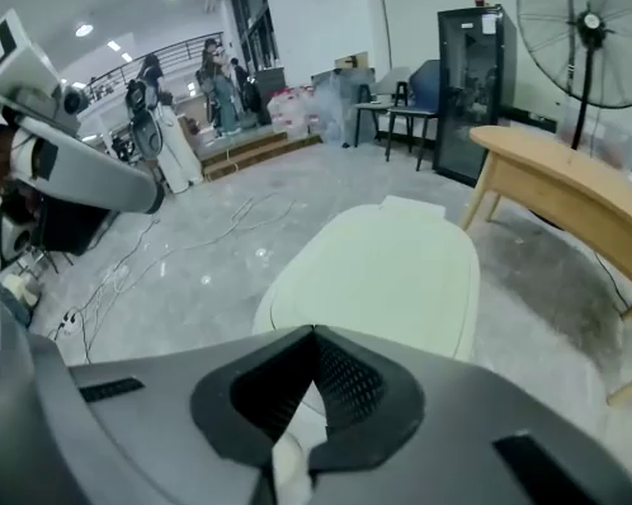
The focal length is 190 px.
Along the camera's viewing axis, pixel (368, 117) is 1.7 metres out.
The segment joining pixel (229, 226) and pixel (177, 154) has a length of 1.4 metres.
The camera sees pixel (177, 154) at a depth of 1.6 metres.
The distance between the lens and pixel (229, 226) is 1.1 metres.
Straight-line distance, pixel (368, 117) to pixel (383, 81): 0.4 metres.
In terms of distance to the camera, between pixel (292, 66) and pixel (383, 81) the larger belongs to pixel (292, 66).
